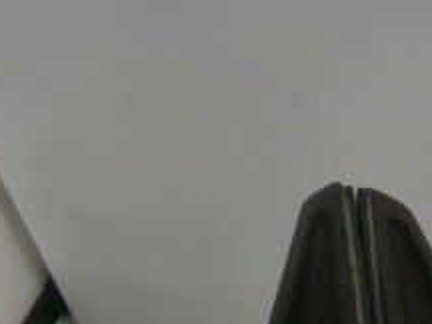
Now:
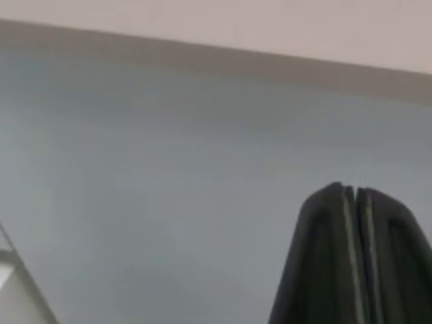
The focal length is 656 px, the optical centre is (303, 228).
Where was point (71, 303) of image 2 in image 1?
[57, 224]
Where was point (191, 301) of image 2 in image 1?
[213, 210]
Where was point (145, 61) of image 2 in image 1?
out of view
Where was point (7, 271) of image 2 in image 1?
out of view
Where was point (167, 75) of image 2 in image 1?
out of view
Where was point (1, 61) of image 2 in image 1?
out of view
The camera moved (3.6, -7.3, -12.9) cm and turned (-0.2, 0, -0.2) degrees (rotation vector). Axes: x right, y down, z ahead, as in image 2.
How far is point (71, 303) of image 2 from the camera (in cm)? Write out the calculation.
In image 1: (57, 224)
Lens distortion: small
Corrected for the turn = (57, 224) rotated by (0.2, 0, 0.2) degrees = (57, 221)
Shift in y = 221 - 303 = -82 px
Pixels from centre = 221 - 228 = -7 px
Depth = (focal length · move down - pixels from centre · move ahead) / shift = (656 · (-7.3) - (-7) · (-12.9)) / (-82) = (-4788.8 - 90.3) / (-82) = -4879.1 / (-82) = 59.5 cm
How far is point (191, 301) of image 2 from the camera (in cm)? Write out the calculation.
In image 1: (213, 210)
Lens distortion: small
Corrected for the turn = (213, 210) rotated by (0.2, 0, 0.2) degrees = (213, 207)
Shift in y = 207 - 301 = -94 px
Pixels from centre = 207 - 228 = -21 px
Depth = (focal length · move down - pixels from centre · move ahead) / shift = (656 · (-7.3) - (-21) · (-12.9)) / (-94) = (-4788.8 - 270.9) / (-94) = -5059.7 / (-94) = 53.8 cm
